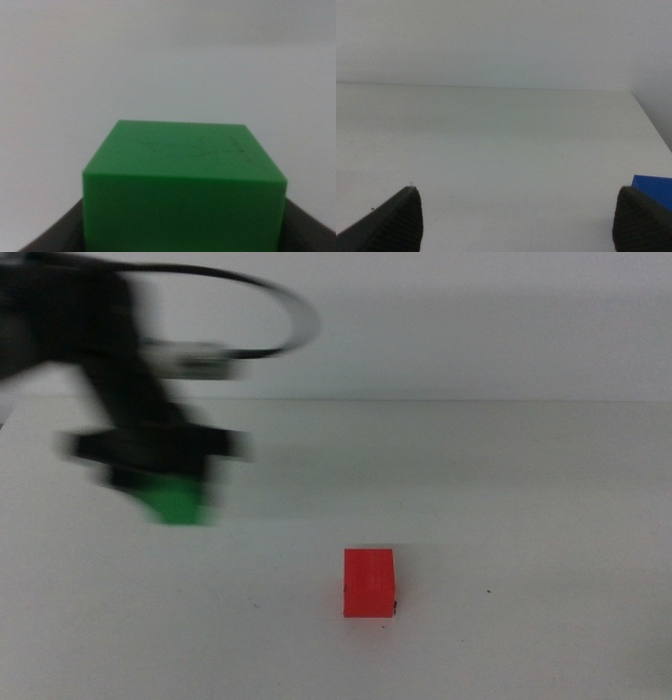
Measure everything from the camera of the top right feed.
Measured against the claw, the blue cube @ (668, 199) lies right.
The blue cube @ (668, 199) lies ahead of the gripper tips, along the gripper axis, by 0.140m.
